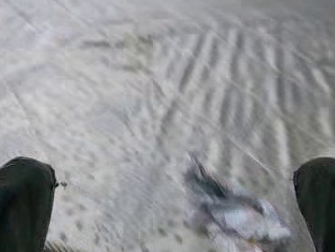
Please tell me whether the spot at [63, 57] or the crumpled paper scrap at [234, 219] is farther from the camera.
Probably the spot at [63, 57].

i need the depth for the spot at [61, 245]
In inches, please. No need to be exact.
It's about 12 in away.

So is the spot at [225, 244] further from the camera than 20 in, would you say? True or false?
false

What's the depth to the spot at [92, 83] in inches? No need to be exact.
Depth: 21 in.

